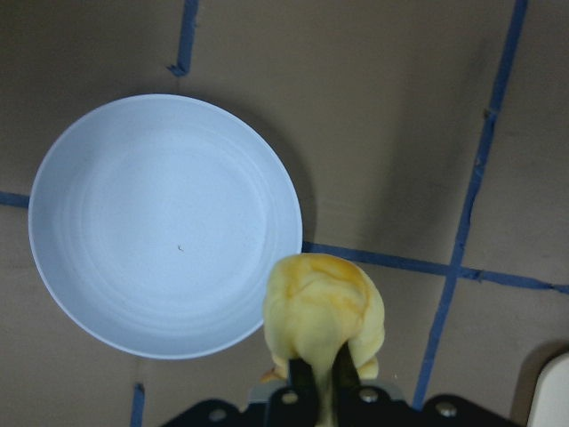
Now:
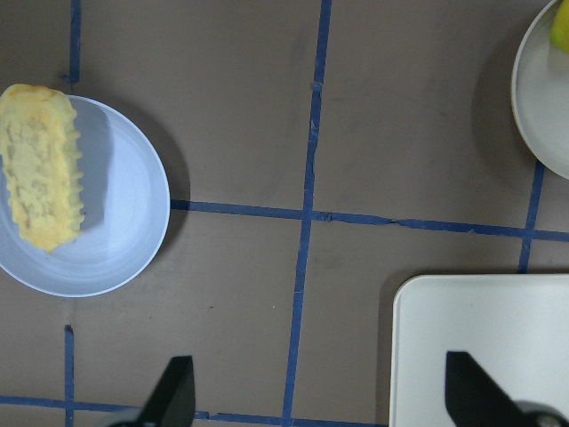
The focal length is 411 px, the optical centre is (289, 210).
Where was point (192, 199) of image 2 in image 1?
[316, 241]
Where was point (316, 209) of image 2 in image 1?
[465, 265]
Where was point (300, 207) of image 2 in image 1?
[447, 261]
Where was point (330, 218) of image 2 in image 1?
[479, 277]
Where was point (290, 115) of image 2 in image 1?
[453, 147]
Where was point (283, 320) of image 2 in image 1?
[404, 392]
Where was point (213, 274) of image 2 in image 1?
hidden
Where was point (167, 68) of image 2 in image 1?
[308, 72]
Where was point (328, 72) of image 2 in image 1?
[508, 99]
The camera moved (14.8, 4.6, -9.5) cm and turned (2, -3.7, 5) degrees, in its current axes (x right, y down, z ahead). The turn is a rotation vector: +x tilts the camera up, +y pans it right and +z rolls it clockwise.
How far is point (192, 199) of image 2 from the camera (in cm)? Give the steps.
In image 1: (316, 241)
Lens distortion: small
Without the rotation = (316, 241) rotated by (-2, 3.7, -5) degrees = (346, 252)
Shift in x = 346 - 192 = 154 px
Pixels from centre = 346 - 289 = 57 px
Depth = (focal length · move right - pixels from centre · move ahead) / shift = (411 · 14.8 - 57 · (-9.5)) / 154 = (6082.8 - (-541.5)) / 154 = 6624.3 / 154 = 43.0 cm
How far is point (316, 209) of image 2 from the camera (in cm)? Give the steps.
In image 1: (465, 265)
Lens distortion: small
Without the rotation = (465, 265) rotated by (-2, 3.7, -5) degrees = (503, 264)
Shift in x = 503 - 316 = 187 px
Pixels from centre = 503 - 289 = 214 px
Depth = (focal length · move right - pixels from centre · move ahead) / shift = (411 · 14.8 - 214 · (-9.5)) / 187 = (6082.8 - (-2033)) / 187 = 8115.8 / 187 = 43.4 cm
